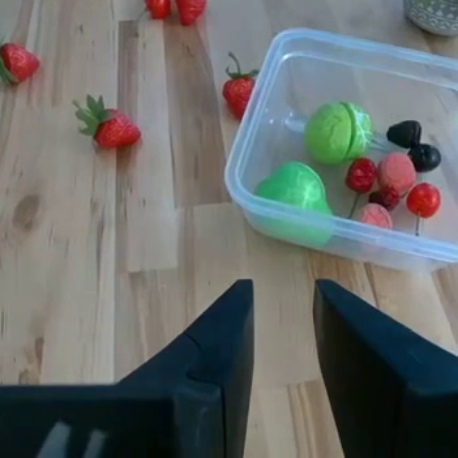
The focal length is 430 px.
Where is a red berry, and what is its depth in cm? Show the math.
Position in the image: (426, 196)
Endpoints: (424, 183), (424, 217)
Size in pixels = 217 - 183 = 34 px
Actual size ≈ 2.5 cm
Depth = focal length · actual size / size in pixels = 430 · 2.5 / 34 = 31.6 cm
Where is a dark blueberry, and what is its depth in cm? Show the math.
Position in the image: (405, 132)
Endpoints: (386, 134), (420, 134)
Size in pixels = 420 - 386 = 34 px
Actual size ≈ 2.6 cm
Depth = focal length · actual size / size in pixels = 430 · 2.6 / 34 = 32.9 cm
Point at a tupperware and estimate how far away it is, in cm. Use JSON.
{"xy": [324, 67], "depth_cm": 35.5}
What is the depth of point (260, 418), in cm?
25.0
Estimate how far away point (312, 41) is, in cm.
32.9
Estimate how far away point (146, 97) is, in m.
0.364
